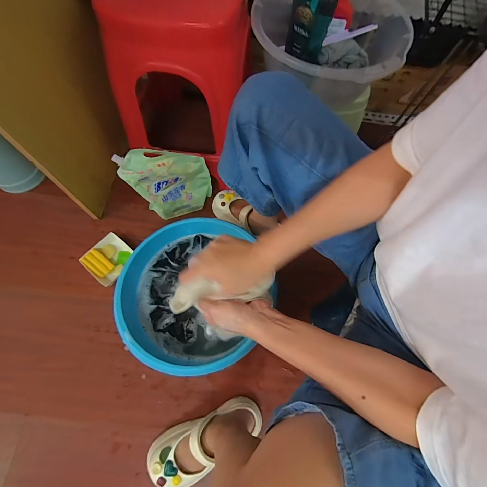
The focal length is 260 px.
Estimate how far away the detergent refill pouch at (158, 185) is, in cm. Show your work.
Edge pixels: (118, 176), (210, 176)
Real span ≈ 25.6 cm
Apparent span = 210 − 118 = 92 px
Distance from the camera = focal length × real span ÷ apparent span = 260 × 25.6 ÷ 92 = 72.3 cm
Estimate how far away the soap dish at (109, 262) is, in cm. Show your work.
Edge pixels: (92, 275), (125, 242)
Real span ≈ 13.8 cm
Apparent span = √((125 − 92)² + (275 − 242)²) = 47 px
Distance from the camera = focal length × real span ÷ apparent span = 260 × 13.8 ÷ 47 = 76.3 cm
